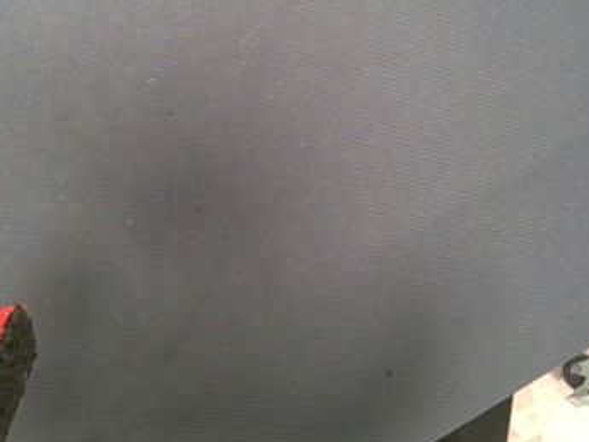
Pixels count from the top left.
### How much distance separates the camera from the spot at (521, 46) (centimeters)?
about 17.5 cm

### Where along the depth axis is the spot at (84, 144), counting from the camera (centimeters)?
about 14.3 cm

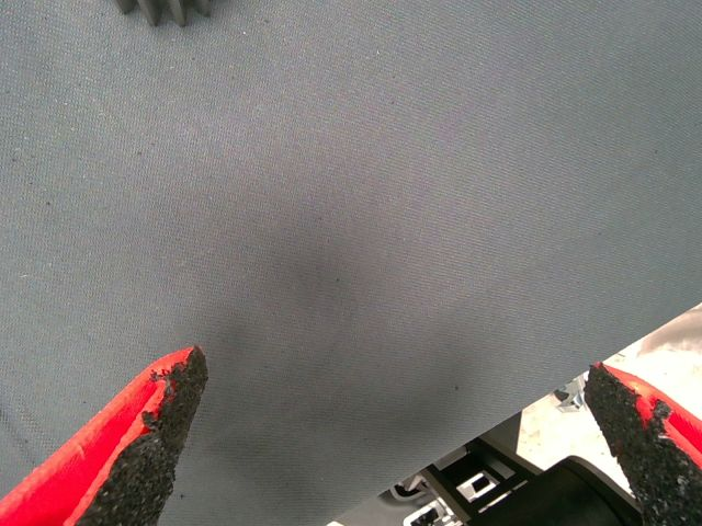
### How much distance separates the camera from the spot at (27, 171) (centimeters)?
about 12.3 cm

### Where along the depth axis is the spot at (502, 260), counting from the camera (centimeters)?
about 17.4 cm

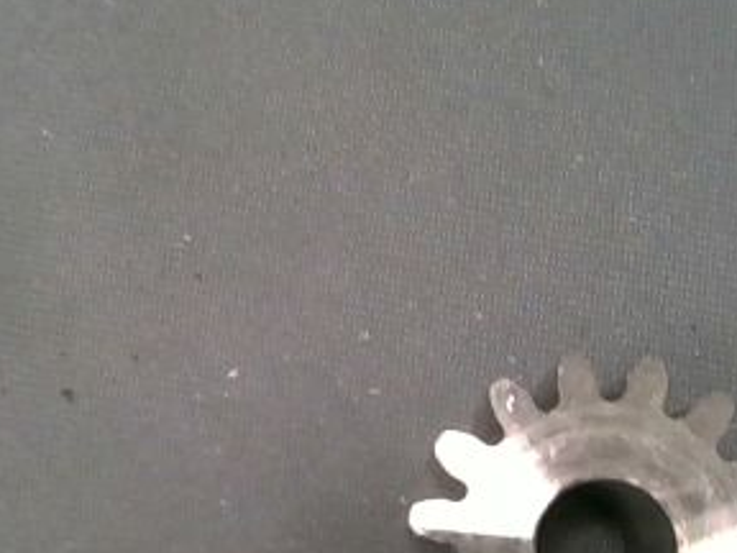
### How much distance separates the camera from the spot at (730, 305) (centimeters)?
about 13.3 cm

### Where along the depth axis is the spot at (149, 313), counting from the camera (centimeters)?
about 13.5 cm

